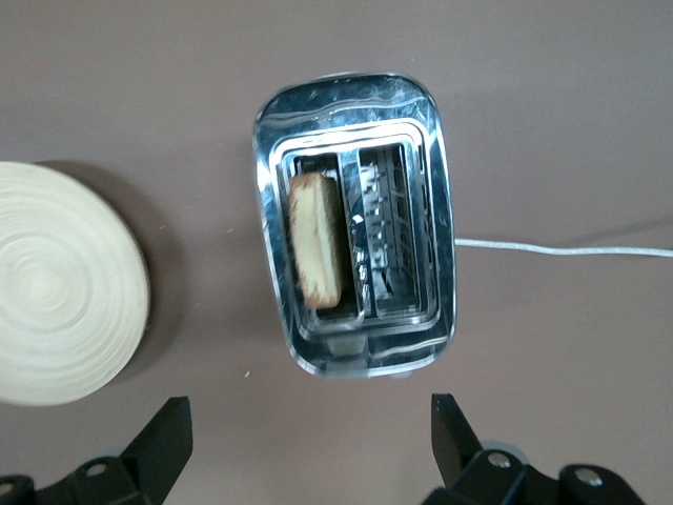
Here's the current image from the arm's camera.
depth of the surface at (603, 257)
[cm]
51.7
depth of the toaster at (354, 127)
[cm]
31.1
depth of the surface at (77, 396)
[cm]
51.6
depth of the surface at (170, 302)
[cm]
53.3
